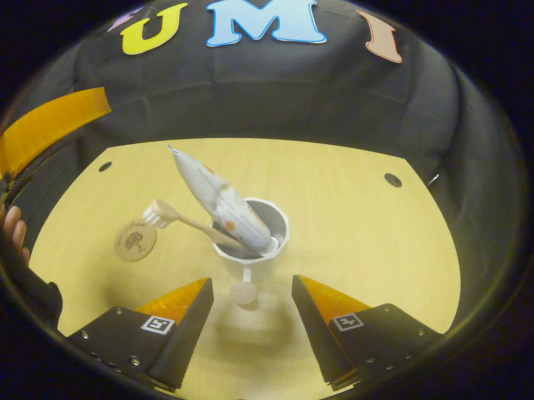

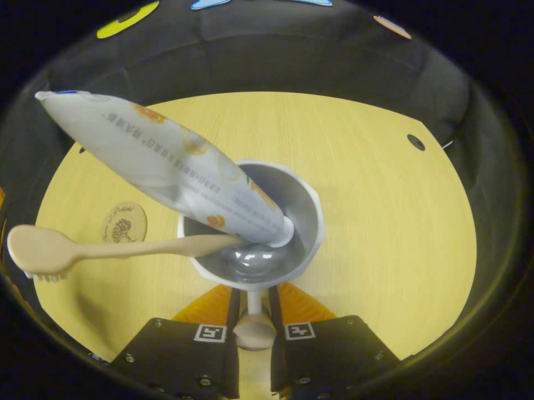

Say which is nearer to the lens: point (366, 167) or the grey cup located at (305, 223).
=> grey cup located at (305, 223)
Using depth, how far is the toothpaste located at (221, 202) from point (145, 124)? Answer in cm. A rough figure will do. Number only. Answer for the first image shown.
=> 72
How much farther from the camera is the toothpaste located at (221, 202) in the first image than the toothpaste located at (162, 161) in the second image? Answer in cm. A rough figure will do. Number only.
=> 11
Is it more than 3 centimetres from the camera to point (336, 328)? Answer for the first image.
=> yep
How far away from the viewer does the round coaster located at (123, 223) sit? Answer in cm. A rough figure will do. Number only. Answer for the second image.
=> 19
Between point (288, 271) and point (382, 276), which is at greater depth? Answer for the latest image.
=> point (382, 276)
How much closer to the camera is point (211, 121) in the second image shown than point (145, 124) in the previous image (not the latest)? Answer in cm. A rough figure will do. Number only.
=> 28
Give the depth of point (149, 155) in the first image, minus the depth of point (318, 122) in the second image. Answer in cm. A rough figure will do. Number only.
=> 17
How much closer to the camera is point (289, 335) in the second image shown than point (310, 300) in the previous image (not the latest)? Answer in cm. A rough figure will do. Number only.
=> 5
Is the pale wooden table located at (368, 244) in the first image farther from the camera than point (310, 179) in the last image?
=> yep
